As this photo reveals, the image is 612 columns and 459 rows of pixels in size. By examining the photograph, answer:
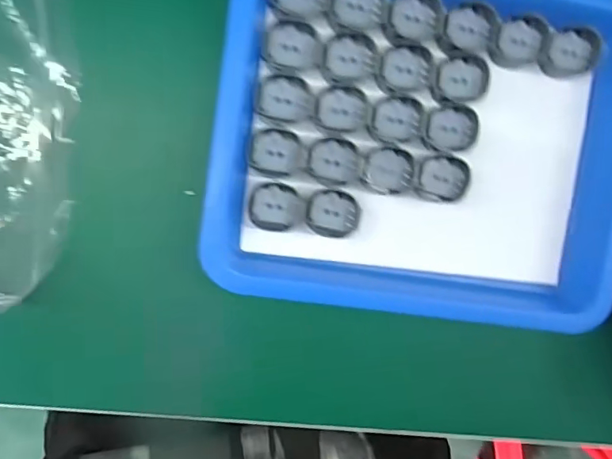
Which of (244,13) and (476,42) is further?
(476,42)

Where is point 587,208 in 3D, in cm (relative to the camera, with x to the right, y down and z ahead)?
(15.4, -1.2, 26.1)

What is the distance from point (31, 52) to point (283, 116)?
0.406ft

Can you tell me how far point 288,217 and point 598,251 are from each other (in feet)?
0.546

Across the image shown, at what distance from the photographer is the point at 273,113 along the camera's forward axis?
0.237 meters

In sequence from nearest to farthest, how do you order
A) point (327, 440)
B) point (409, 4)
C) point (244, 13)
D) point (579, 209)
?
point (244, 13) → point (409, 4) → point (579, 209) → point (327, 440)

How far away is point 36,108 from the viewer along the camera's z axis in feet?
0.762

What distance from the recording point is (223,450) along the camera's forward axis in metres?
0.298

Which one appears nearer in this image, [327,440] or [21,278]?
[21,278]

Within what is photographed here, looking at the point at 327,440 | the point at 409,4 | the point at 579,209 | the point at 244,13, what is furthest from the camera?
the point at 327,440

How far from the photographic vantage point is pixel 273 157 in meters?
0.238

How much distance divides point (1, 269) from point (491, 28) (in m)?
0.276

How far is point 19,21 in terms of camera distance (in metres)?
0.223

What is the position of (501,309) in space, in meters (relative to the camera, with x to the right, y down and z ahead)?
(0.105, 0.043, 0.255)

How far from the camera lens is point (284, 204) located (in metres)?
0.243

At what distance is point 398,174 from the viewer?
248 millimetres

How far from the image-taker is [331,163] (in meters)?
0.243

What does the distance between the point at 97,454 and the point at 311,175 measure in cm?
18.6

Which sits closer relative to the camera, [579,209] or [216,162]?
[216,162]

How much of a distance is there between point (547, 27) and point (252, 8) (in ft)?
0.496

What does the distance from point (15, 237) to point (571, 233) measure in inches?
11.67

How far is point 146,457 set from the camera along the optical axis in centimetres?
26.3

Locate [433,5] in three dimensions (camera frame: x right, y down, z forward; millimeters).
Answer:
(64, -113, 239)
